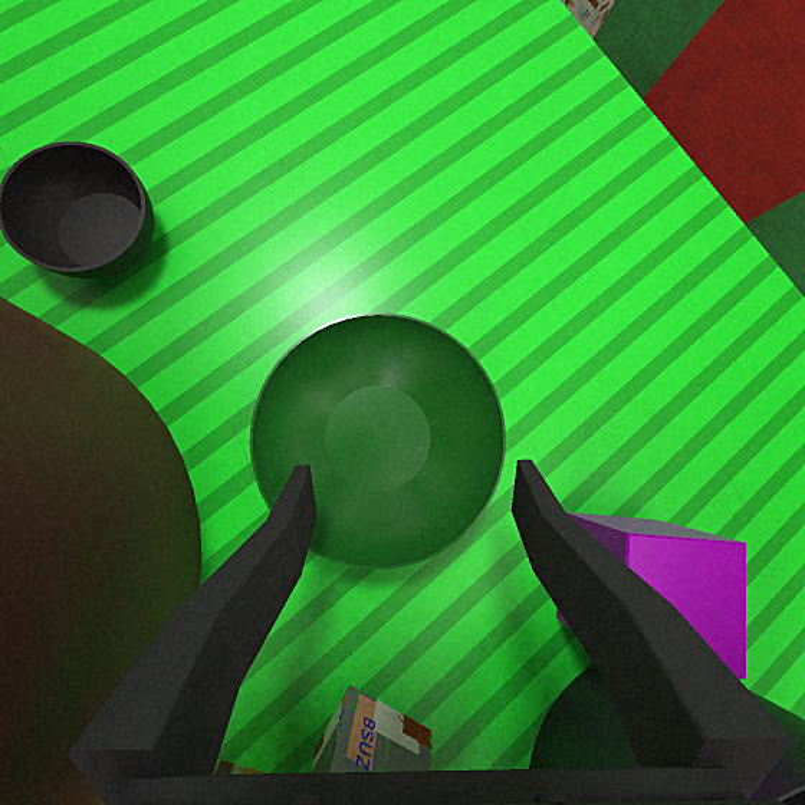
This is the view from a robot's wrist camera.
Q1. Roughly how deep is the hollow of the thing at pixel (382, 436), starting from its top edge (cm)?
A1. about 3cm

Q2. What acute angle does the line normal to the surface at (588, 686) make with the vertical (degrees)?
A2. about 85°

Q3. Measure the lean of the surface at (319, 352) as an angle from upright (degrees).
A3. about 39°

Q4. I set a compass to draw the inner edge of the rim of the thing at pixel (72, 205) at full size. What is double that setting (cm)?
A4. about 5cm

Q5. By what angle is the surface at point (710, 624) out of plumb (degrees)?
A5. about 90°

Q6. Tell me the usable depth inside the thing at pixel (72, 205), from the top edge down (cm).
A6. about 2cm

